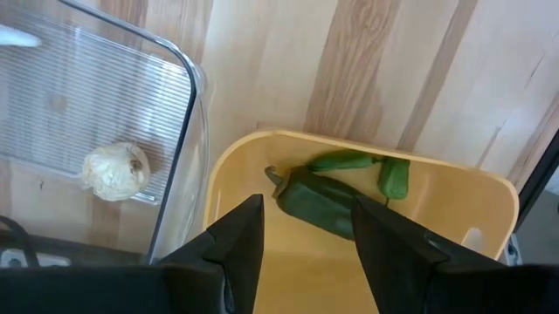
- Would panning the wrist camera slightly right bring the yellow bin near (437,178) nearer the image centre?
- Yes.
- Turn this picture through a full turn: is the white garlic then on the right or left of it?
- Left.
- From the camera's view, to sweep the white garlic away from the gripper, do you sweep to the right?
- No.
